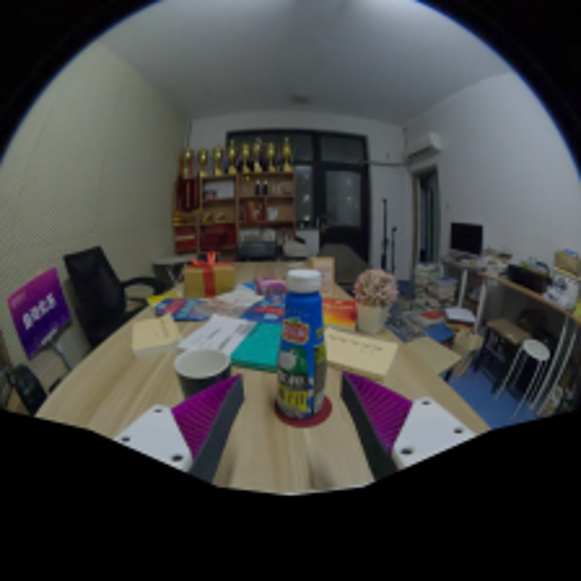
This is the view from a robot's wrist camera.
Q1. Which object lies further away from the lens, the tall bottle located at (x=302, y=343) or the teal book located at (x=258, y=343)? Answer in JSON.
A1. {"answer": "teal book"}

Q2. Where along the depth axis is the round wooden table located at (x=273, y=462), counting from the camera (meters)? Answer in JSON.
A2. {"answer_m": 0.220}

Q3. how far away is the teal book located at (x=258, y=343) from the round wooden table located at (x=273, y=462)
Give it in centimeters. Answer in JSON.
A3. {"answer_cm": 30.3}

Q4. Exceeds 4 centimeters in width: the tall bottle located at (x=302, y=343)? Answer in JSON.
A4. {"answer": true}

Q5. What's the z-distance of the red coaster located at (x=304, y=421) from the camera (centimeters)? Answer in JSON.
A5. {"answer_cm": 29.2}

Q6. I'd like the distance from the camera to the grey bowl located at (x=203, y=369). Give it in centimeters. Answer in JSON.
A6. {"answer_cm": 30.5}

